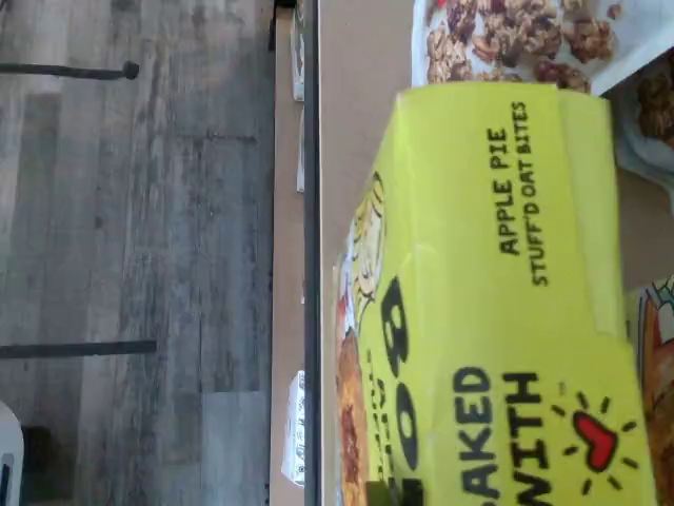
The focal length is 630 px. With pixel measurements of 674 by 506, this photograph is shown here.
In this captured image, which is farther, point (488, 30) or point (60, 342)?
point (60, 342)

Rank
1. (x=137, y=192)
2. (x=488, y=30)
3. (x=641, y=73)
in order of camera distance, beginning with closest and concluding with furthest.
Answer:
(x=488, y=30)
(x=641, y=73)
(x=137, y=192)

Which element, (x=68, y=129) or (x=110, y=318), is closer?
(x=110, y=318)

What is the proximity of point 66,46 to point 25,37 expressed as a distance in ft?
0.230

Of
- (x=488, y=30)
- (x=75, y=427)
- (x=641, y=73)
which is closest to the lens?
(x=488, y=30)

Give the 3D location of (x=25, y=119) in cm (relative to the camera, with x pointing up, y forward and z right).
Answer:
(23.6, 104.3, -52.2)

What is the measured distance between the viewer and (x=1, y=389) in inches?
36.27

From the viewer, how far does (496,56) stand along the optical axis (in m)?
0.243

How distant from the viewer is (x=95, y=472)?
2.980 feet

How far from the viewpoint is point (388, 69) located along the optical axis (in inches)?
12.36

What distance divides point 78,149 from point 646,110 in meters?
0.949

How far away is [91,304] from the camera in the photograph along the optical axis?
0.973 m

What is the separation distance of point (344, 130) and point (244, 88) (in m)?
0.868

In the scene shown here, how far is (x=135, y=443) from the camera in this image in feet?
3.043

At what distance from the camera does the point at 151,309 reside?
984mm

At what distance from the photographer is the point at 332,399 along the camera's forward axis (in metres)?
0.266

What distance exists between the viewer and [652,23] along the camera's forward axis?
0.189 meters

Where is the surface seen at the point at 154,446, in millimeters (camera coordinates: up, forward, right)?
(-264, 930, -279)

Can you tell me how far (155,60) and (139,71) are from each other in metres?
0.034

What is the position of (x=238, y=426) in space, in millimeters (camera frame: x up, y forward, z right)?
(-243, 956, -161)

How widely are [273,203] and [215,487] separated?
1.483 feet

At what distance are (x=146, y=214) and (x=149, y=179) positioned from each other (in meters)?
0.060

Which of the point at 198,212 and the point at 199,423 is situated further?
the point at 198,212
